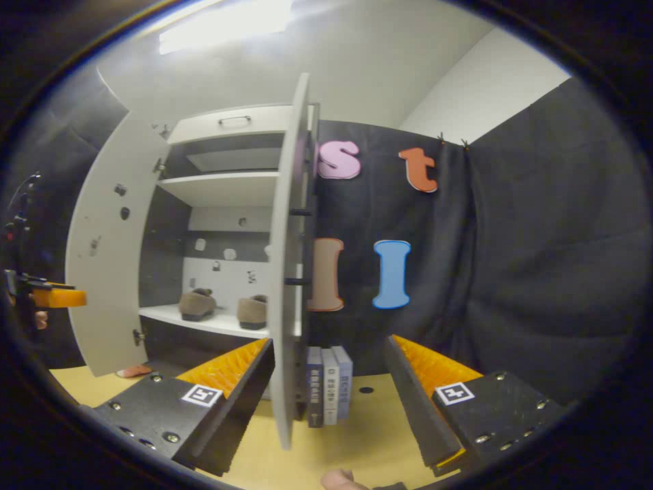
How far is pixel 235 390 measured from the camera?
0.237 ft

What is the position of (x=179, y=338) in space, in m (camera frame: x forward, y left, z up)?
(0.647, 0.590, -0.418)

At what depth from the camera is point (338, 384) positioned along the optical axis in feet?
1.494

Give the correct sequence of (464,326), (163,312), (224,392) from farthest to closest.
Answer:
1. (464,326)
2. (163,312)
3. (224,392)

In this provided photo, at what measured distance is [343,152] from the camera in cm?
92.8

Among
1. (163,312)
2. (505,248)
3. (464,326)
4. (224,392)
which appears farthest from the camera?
(464,326)

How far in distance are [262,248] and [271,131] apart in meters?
0.458

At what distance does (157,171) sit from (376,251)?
0.876 m

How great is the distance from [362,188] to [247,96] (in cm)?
157.7

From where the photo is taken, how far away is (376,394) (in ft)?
2.082

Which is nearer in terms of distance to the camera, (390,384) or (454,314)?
(390,384)

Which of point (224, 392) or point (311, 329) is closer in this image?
point (224, 392)

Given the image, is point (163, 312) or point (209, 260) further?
point (209, 260)

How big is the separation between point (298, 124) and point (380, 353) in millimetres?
956

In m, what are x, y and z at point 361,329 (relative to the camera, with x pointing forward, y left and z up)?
(0.827, -0.144, -0.392)

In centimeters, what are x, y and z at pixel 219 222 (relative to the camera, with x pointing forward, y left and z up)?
(77.9, 42.1, 10.4)

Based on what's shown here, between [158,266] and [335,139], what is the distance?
96.7 centimetres

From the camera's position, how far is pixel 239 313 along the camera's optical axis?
18.44 inches

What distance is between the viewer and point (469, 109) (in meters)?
0.970

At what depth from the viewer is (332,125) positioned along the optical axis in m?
0.958

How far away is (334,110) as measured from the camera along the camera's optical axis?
5.856 ft

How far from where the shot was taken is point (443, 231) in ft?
2.893

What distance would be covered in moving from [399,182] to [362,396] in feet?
3.385
